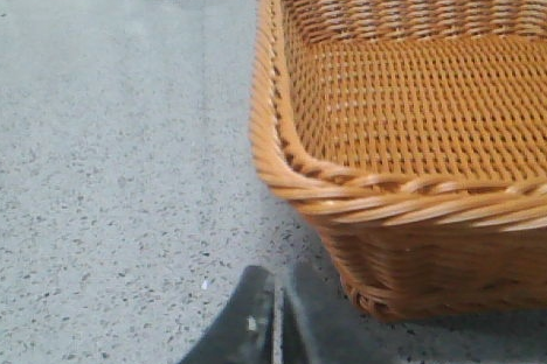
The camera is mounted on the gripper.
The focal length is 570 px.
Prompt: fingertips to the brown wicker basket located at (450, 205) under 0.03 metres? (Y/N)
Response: N

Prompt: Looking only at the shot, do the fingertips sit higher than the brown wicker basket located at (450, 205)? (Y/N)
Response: N

